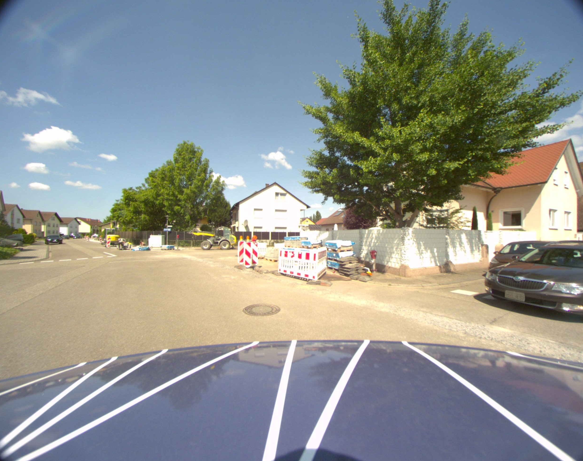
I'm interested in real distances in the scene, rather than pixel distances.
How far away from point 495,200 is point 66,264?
2846 centimetres

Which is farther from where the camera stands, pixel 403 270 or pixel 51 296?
pixel 403 270

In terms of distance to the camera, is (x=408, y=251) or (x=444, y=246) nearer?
(x=408, y=251)

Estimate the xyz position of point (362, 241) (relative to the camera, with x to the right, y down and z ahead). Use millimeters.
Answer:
(3628, 577, 10930)

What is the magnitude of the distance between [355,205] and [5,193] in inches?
2738

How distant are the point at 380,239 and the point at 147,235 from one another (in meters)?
29.7

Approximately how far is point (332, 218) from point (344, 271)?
40.1m

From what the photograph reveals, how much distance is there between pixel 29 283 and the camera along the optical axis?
7250 millimetres

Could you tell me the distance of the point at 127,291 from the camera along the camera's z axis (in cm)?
611

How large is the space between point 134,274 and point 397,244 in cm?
1064

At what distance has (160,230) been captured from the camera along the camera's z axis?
106 feet

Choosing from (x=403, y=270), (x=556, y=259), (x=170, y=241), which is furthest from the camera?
(x=170, y=241)

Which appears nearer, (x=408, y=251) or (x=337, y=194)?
(x=408, y=251)

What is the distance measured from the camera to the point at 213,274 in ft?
30.0

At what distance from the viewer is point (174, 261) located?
43.8 feet

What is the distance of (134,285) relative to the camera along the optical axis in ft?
22.4

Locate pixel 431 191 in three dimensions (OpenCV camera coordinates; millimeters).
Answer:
(5354, -1484, 8152)

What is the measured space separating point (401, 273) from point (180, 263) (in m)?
11.3

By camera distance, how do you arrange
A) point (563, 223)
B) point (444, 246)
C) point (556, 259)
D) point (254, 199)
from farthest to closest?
point (254, 199)
point (563, 223)
point (444, 246)
point (556, 259)

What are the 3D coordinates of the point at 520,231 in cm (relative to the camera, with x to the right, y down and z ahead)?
(1509, 7, 1393)

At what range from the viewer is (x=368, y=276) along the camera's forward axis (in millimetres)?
8628

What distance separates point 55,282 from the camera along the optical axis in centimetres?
743

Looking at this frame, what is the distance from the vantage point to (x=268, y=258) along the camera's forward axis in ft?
44.7
